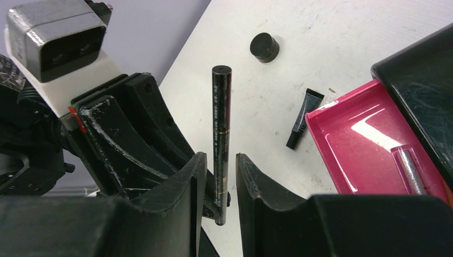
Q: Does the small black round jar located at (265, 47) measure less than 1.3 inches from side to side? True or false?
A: False
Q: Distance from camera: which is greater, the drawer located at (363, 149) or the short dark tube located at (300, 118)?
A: The short dark tube
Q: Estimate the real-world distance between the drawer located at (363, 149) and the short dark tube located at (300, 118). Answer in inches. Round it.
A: Approx. 7 inches
